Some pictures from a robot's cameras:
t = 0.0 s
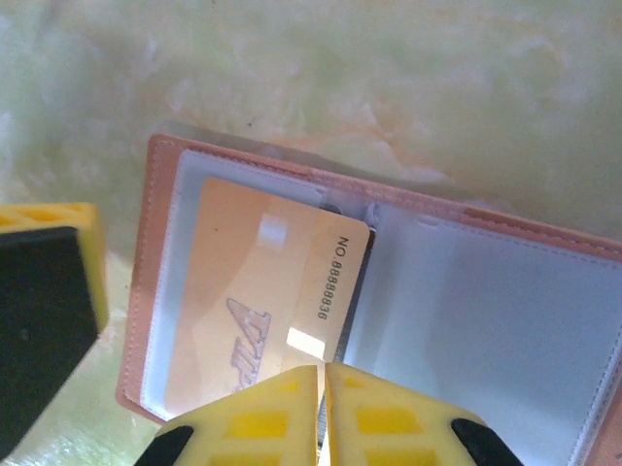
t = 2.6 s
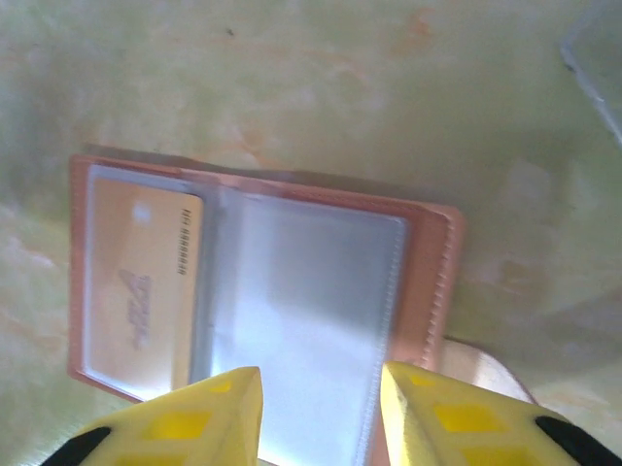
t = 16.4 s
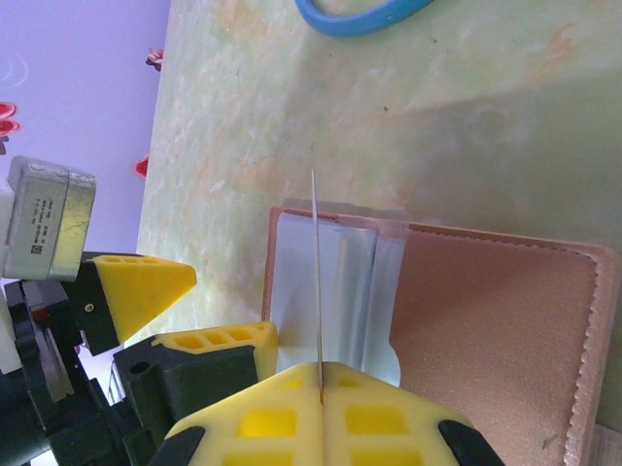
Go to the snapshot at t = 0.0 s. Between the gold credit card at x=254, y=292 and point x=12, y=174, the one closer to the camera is the gold credit card at x=254, y=292.
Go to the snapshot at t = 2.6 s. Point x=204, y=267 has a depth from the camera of 14.7 centimetres.
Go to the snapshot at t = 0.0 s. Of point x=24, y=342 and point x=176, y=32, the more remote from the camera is point x=176, y=32.
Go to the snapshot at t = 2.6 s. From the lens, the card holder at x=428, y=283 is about 11.9 centimetres away.
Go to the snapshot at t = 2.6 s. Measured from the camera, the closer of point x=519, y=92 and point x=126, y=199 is point x=519, y=92.
